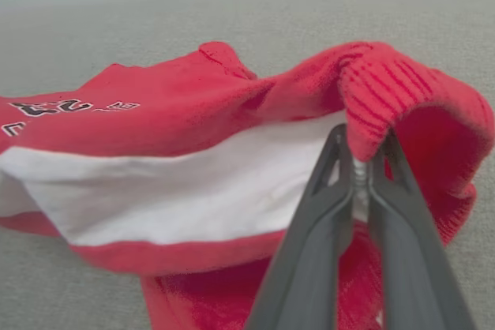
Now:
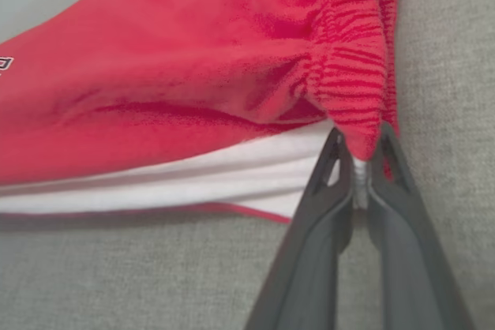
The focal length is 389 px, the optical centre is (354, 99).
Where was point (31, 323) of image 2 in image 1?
out of view
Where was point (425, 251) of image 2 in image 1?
on the gripper
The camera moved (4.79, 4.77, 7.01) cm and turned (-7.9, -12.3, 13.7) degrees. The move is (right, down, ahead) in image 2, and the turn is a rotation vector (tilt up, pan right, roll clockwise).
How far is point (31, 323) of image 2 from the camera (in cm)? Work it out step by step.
Match in image 1: out of view, so can't triangulate
Estimated depth ≈ 14.1 cm
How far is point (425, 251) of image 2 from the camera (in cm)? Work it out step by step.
Match in image 1: it moves with the camera, so can't triangulate
Estimated depth ≈ 6.3 cm
